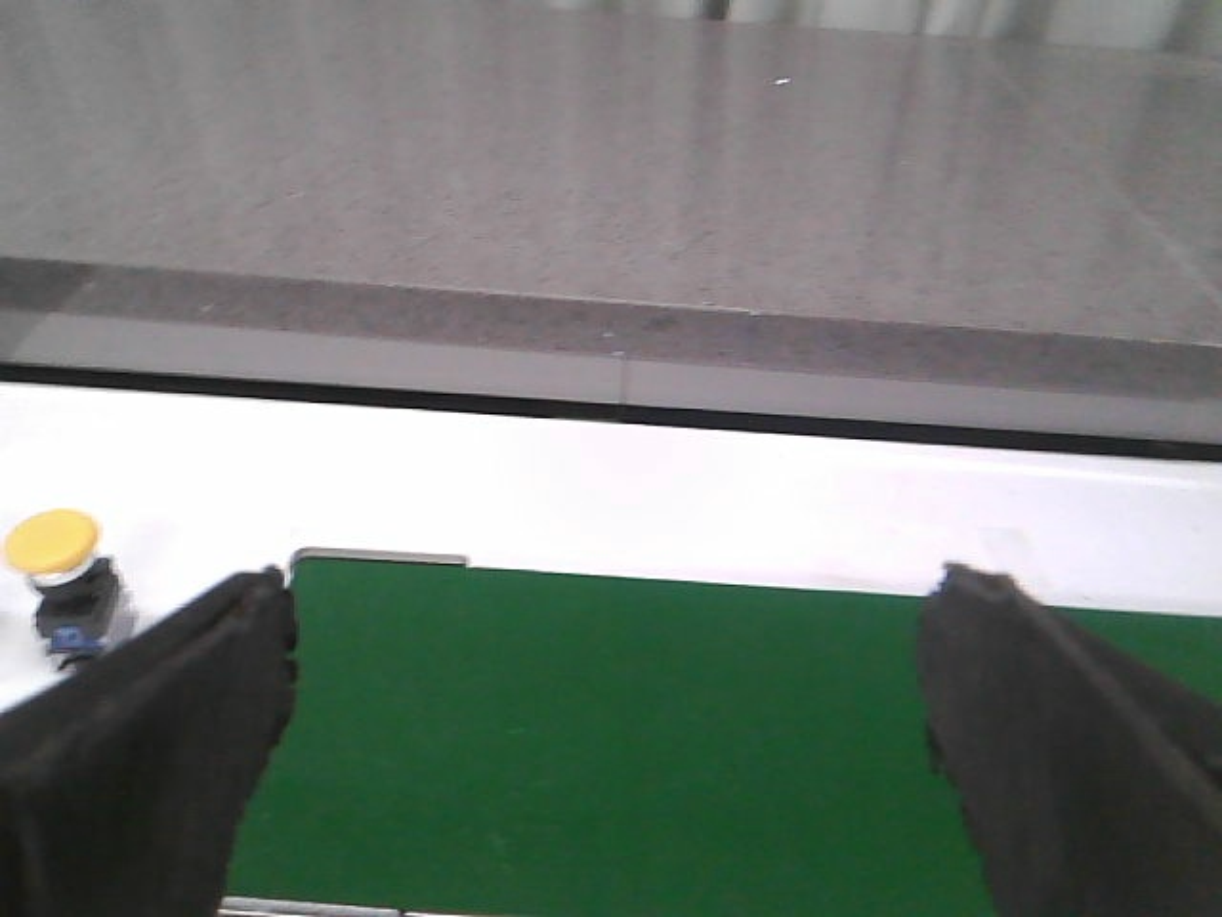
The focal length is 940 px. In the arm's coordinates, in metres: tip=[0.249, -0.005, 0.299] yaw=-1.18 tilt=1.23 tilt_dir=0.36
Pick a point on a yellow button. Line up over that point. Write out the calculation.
Yellow button: at (52, 543)
Where the gripper would land: below the image
Error right in the image ≈ -0.218 m
Error up in the image ≈ 0.217 m
Image right, in the arm's axes = (cos(yaw), sin(yaw)) = (cos(-1.18), sin(-1.18)) = (0.381, -0.925)
Image up, in the arm's axes = (-sin(yaw), cos(yaw)) = (0.925, 0.381)
Move = error right × image right + error up × image up = -0.218 × (0.381, -0.925) + 0.217 × (0.925, 0.381) = (0.118, 0.284) m
New position = tip + move = (0.249, -0.005) + (0.118, 0.284) = (0.367, 0.279) m
Distance to move = √(0.118² + 0.284²) = 0.308 m
Lined up already (within 0.02 m)? 0.308 ≥ 0.02, so no
